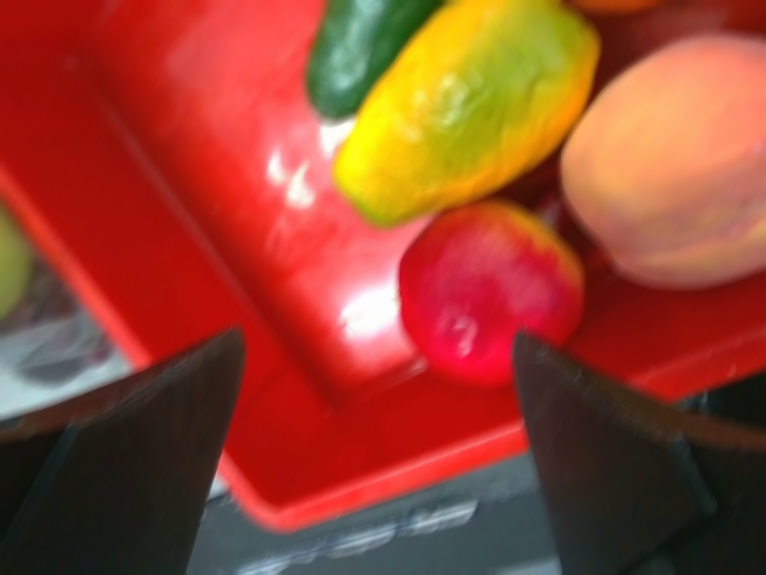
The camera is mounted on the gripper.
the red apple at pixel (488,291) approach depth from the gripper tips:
27 mm
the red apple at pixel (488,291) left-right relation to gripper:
right
